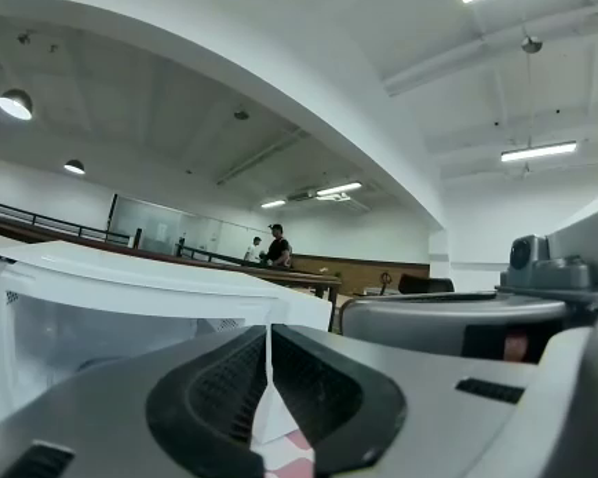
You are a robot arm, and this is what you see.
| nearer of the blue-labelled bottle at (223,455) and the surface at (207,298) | not in the image |
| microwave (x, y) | (98,306) |
